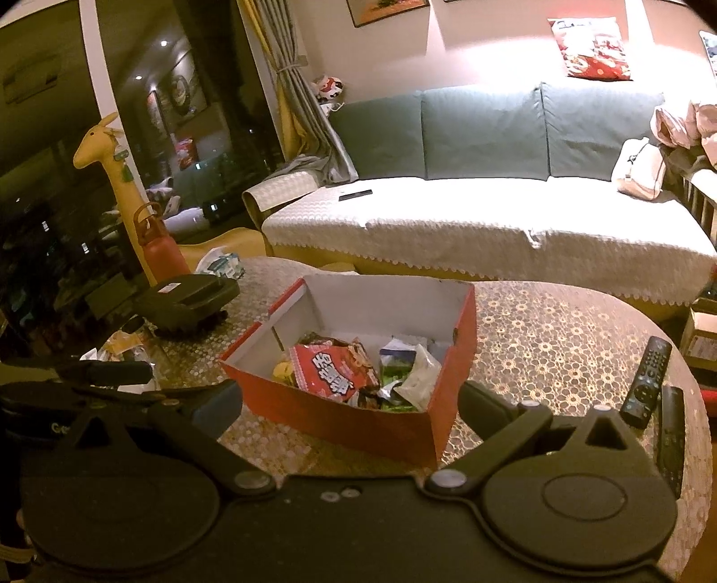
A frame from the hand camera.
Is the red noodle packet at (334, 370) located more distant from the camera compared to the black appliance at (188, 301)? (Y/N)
N
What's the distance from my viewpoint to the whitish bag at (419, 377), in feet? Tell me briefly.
1.2 feet.
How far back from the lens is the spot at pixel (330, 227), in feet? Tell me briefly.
It's about 4.4 feet away.
